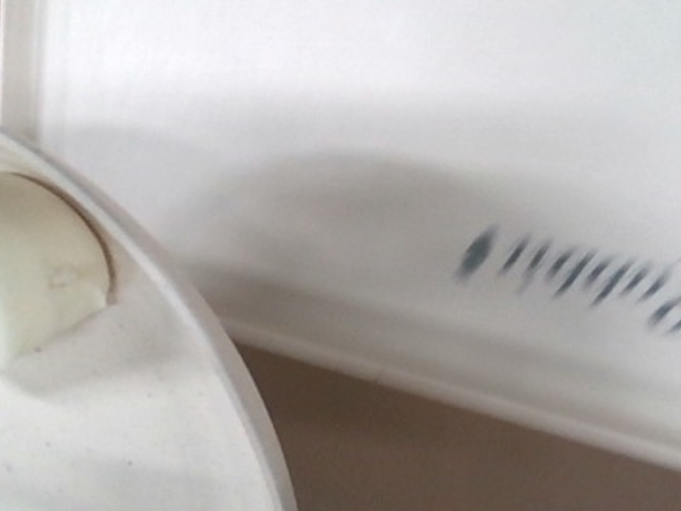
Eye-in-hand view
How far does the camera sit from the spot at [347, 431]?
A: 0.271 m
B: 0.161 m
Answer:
A: 0.271 m
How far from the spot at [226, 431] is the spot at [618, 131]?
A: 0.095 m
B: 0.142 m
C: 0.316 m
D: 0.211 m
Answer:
B: 0.142 m
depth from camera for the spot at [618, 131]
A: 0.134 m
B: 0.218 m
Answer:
B: 0.218 m
